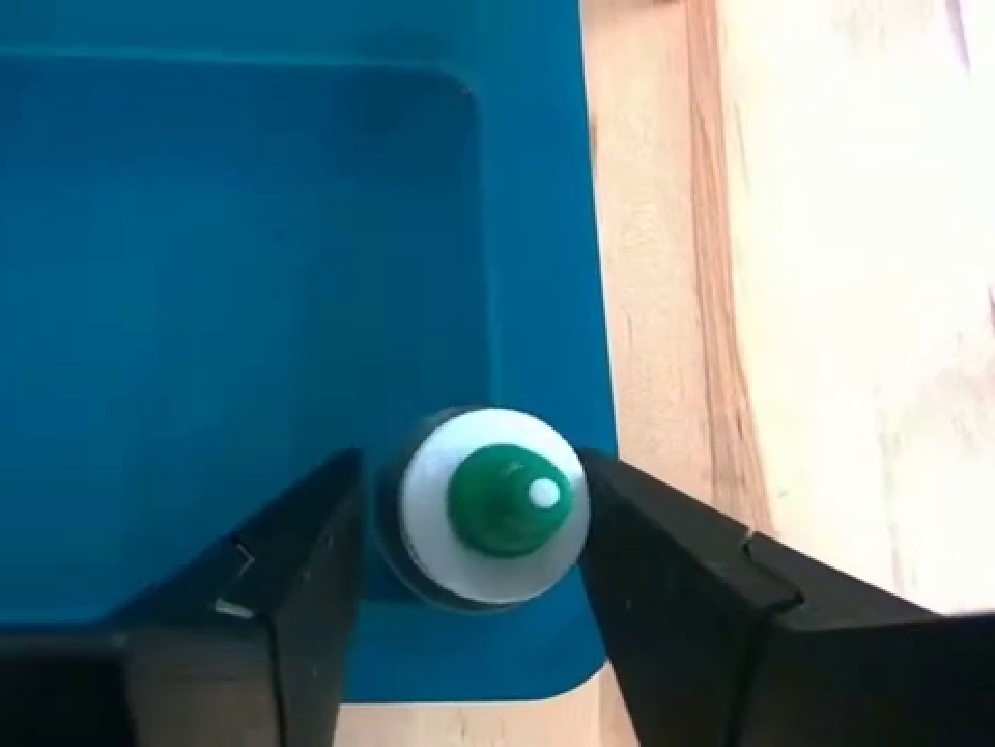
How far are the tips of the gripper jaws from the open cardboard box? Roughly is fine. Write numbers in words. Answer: Not visible
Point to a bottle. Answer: [488, 505]
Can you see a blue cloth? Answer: No
